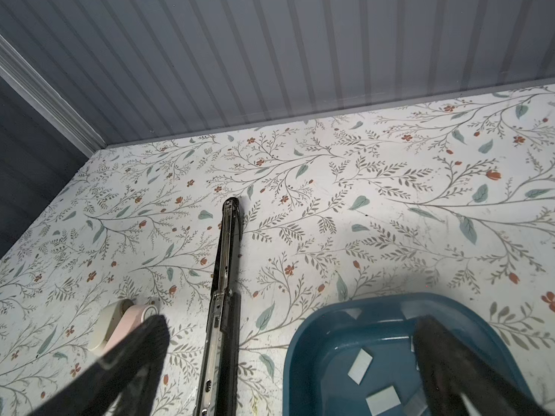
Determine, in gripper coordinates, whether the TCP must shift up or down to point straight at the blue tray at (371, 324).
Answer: down
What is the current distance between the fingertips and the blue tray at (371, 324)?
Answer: 18.3 centimeters
